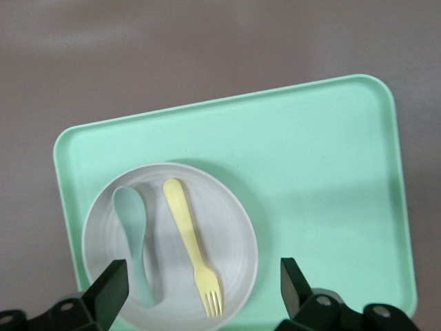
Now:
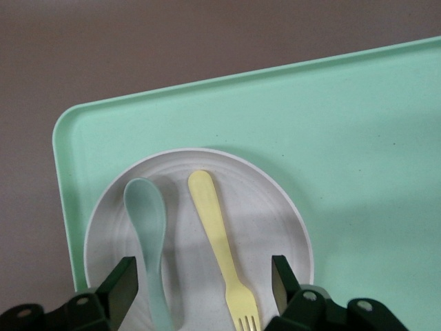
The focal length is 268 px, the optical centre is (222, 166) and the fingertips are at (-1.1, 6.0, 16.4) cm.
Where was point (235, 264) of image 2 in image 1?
[201, 251]
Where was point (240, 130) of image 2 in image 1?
[203, 146]
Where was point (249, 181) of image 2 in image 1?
[211, 187]
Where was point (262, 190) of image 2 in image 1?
[220, 194]
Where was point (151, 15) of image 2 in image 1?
[131, 52]
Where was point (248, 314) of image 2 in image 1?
[212, 291]
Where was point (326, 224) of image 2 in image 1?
[271, 220]
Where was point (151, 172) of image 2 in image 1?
[134, 180]
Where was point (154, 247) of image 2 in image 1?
[137, 238]
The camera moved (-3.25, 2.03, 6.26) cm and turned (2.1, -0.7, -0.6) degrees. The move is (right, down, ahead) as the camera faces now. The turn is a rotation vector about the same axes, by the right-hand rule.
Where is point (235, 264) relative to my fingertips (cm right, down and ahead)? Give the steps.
Match in image 1: (201, 251)
Lens distortion: small
With the camera's turn undone = (201, 251) rotated by (-2.1, 0.7, 0.6) degrees = (203, 262)
Parallax in x = 203 - 235 = -32 px
Pixels from centre = 203 - 222 = -19 px
Depth = (focal length * move right - pixels from centre * move ahead) / parallax = (268 * (-3.25) - (-19) * 6.26) / (-32) = (-871 - (-118.94)) / (-32) = -752.06 / (-32) = 23.5 cm
Right of the camera = (x - centre x) * depth / focal length = (235 - 222) * 23.5 / 268 = 1.1 cm
Down from the camera = (y - centre y) * depth / focal length = (264 - 166) * 23.5 / 268 = 8.6 cm
From the fingertips = (right, down, depth) - fingertips = (1.1, 8.6, 23.5) - (-1.1, 6.0, 16.4) = (2.2, 2.6, 7.1) cm
Would closing now pinch that exact spot? no
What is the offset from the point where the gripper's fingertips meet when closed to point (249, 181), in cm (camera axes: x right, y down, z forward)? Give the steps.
Match in image 1: (211, 187)
Lens distortion: small
With the camera's turn undone = (211, 187) rotated by (-2.1, 0.7, 0.6) degrees = (214, 197)
Parallax in x = 214 - 249 = -35 px
Pixels from centre = 214 - 222 = -8 px
Depth = (focal length * move right - pixels from centre * move ahead) / parallax = (268 * (-3.25) - (-8) * 6.26) / (-35) = (-871 - (-50.08)) / (-35) = -820.92 / (-35) = 23.5 cm
Right of the camera = (x - centre x) * depth / focal length = (249 - 222) * 23.5 / 268 = 2.4 cm
Down from the camera = (y - centre y) * depth / focal length = (181 - 166) * 23.5 / 268 = 1.3 cm
From the fingertips = (right, down, depth) - fingertips = (2.4, 1.3, 23.5) - (-1.1, 6.0, 16.4) = (3.5, -4.7, 7.1) cm
Would closing now pinch that exact spot? no
